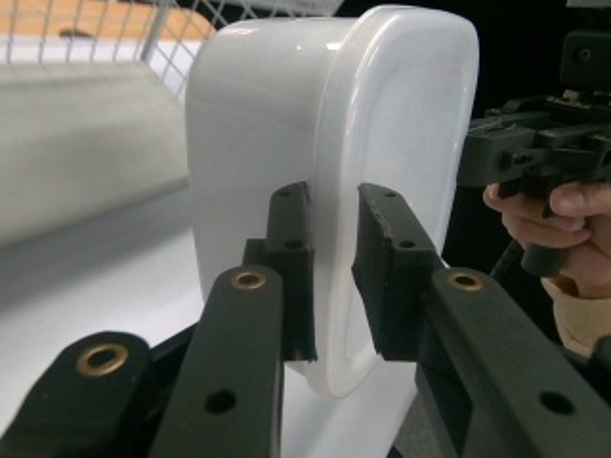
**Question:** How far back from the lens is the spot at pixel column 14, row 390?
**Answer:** Roughly 22.3 cm from the viewpoint.

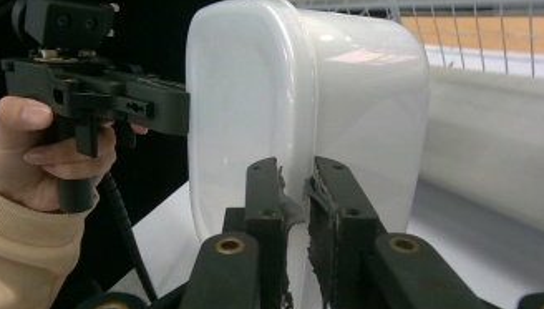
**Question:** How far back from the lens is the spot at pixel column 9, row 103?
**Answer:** Roughly 20.4 cm from the viewpoint.

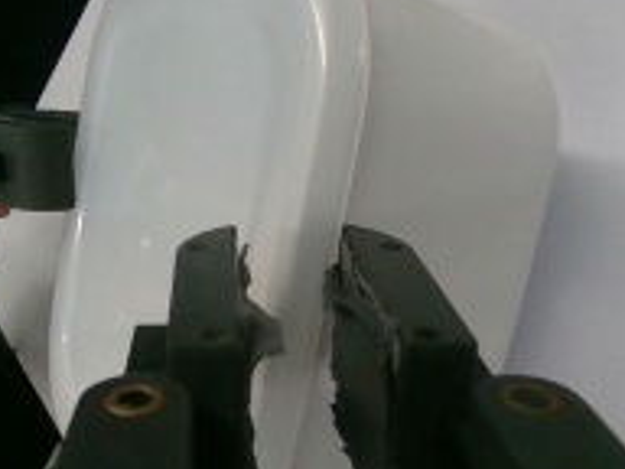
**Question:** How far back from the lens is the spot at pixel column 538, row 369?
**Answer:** Roughly 15.9 cm from the viewpoint.

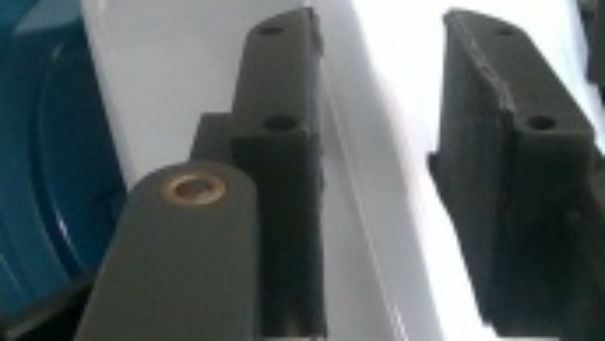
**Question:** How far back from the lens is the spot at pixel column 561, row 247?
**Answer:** Roughly 8.1 cm from the viewpoint.

